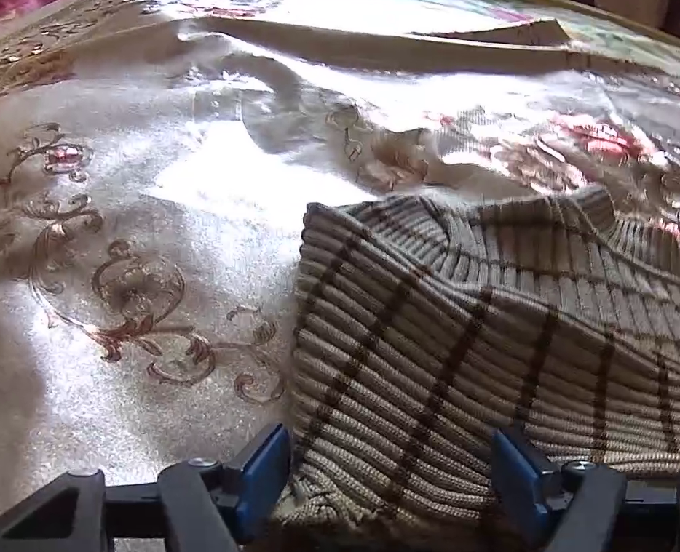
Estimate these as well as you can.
Give the depth of point (257, 238) relative to the camera. Answer in mm. Roughly is fine.
About 233 millimetres from the camera.
So how far is point (294, 548) from point (498, 221)? Answer in mm. Roughly is fine.
182 millimetres
is point (235, 108) further away than 200 millimetres from cam
Answer yes or no.
yes
Depth order question: does point (9, 47) come after point (294, 548) going away from the camera? Answer yes or no.
yes
